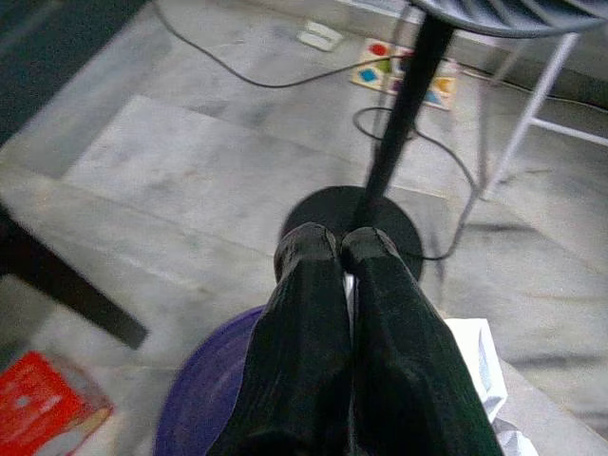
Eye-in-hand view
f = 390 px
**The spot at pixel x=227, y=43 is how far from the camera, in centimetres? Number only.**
104.5

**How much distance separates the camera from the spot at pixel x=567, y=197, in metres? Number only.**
0.887

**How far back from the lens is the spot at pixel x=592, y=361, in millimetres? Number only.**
719

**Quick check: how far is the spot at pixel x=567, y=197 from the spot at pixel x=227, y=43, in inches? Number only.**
37.1

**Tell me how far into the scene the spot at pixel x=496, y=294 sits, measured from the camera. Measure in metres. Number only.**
0.765

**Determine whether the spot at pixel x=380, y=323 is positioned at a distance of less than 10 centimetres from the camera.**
yes

